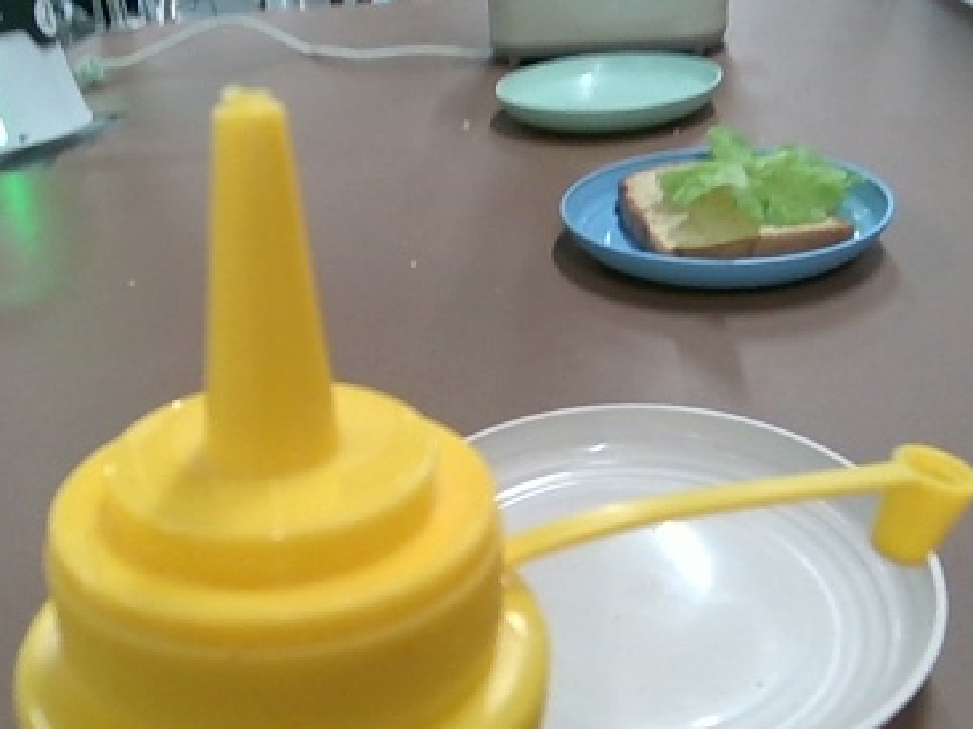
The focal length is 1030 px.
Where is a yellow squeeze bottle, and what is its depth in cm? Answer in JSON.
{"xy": [282, 661], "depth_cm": 7.7}
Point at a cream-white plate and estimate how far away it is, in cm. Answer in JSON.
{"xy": [730, 648], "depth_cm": 34.2}
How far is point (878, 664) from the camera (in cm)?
32.0
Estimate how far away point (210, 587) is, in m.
0.079
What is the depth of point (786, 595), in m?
0.360
